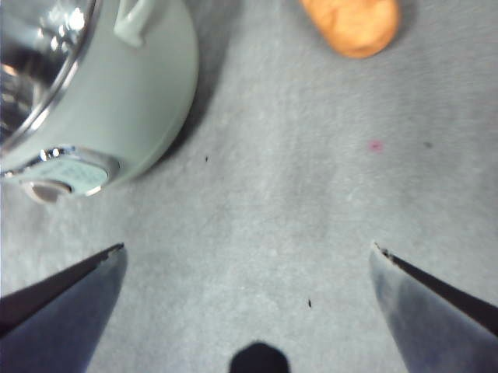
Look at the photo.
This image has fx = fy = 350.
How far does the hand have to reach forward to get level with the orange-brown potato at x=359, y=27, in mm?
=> 178 millimeters
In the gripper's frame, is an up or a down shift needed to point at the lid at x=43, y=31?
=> up
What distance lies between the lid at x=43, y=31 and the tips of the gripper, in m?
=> 0.398 meters
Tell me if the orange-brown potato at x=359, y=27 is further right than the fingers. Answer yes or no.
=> yes
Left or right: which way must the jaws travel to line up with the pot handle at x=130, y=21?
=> left
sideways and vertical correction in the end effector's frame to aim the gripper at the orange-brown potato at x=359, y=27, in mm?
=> right: 75 millimeters and up: 87 millimeters
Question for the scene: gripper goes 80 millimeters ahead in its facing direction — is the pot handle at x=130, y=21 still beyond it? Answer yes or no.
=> yes
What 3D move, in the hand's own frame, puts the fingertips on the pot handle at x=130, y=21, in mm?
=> left: 90 millimeters, up: 90 millimeters and forward: 174 millimeters
